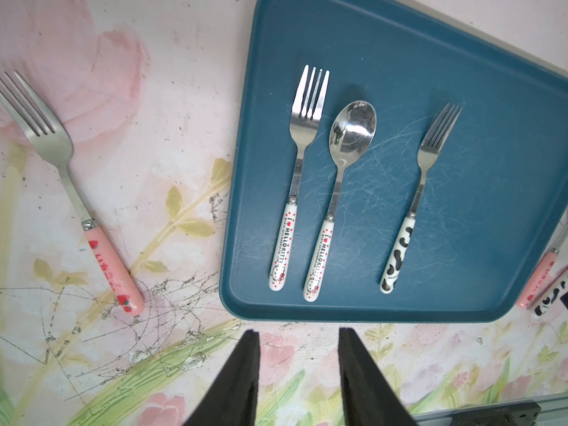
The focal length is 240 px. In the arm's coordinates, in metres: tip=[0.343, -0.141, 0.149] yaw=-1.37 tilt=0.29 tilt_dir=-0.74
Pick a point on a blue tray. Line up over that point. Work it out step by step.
Blue tray: pixel (399, 59)
Spot straight below the gripper: (266, 224)
Error right in the picture ≈ 0.113 m
Error up in the picture ≈ 0.127 m
Picture right, in the arm's axes = (cos(yaw), sin(yaw)) = (cos(-1.37), sin(-1.37)) = (0.199, -0.980)
Picture up, in the arm's axes = (-sin(yaw), cos(yaw)) = (0.980, 0.199)
Move = error right × picture right + error up × picture up = 0.113 × (0.199, -0.980) + 0.127 × (0.980, 0.199) = (0.147, -0.085) m
Target = tip + move = (0.343, -0.141) + (0.147, -0.085) = (0.490, -0.226) m
Distance to move = √(0.147² + (-0.085)²) = 0.170 m
Lined up before moving (within 0.02 m)? 0.170 ≥ 0.02, so no
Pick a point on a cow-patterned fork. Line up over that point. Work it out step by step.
Cow-patterned fork: pixel (439, 130)
Spot straight below the gripper: (266, 224)
Error right in the picture ≈ 0.158 m
Error up in the picture ≈ 0.075 m
Picture right, in the arm's axes = (cos(yaw), sin(yaw)) = (cos(-1.37), sin(-1.37)) = (0.199, -0.980)
Picture up, in the arm's axes = (-sin(yaw), cos(yaw)) = (0.980, 0.199)
Move = error right × picture right + error up × picture up = 0.158 × (0.199, -0.980) + 0.075 × (0.980, 0.199) = (0.105, -0.140) m
Target = tip + move = (0.343, -0.141) + (0.105, -0.140) = (0.448, -0.281) m
Distance to move = √(0.105² + (-0.140)²) = 0.175 m
Lined up before moving (within 0.02 m)? 0.175 ≥ 0.02, so no
